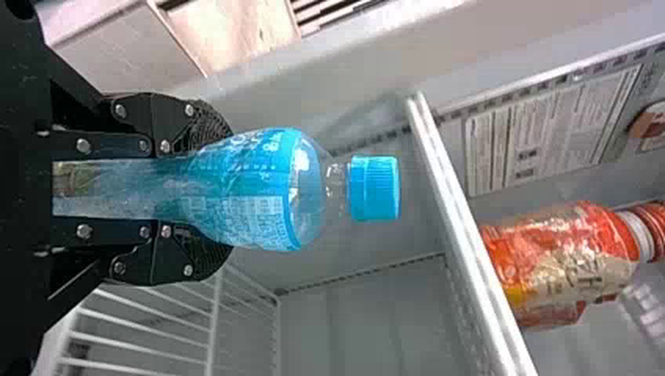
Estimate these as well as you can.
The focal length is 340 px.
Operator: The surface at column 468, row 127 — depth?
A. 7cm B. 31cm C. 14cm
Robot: B
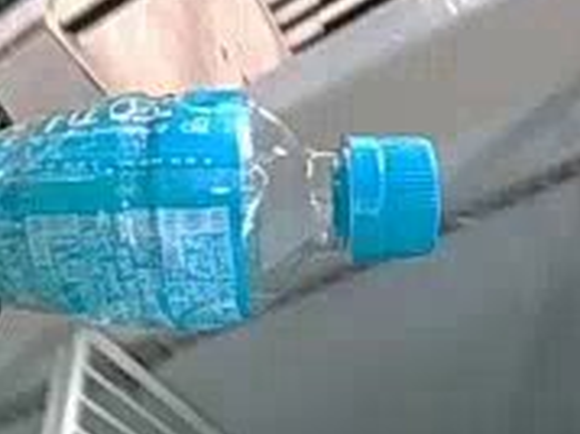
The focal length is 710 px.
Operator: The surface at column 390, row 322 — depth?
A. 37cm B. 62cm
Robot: A
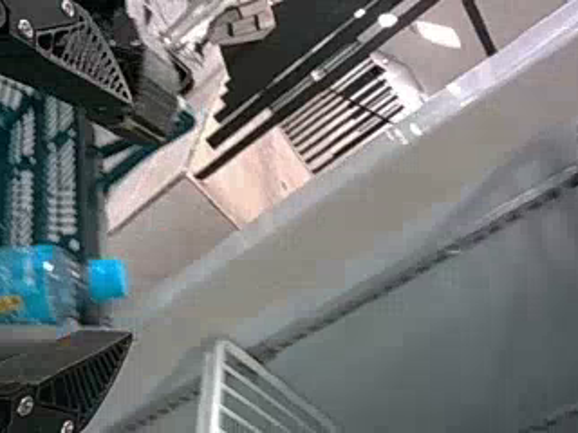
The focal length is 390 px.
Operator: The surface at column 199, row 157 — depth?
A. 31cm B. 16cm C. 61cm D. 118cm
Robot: D
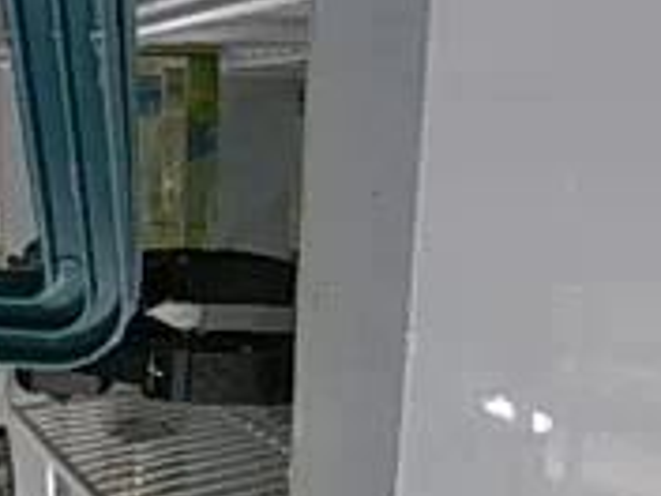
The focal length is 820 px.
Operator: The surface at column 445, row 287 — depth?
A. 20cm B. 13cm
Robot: A
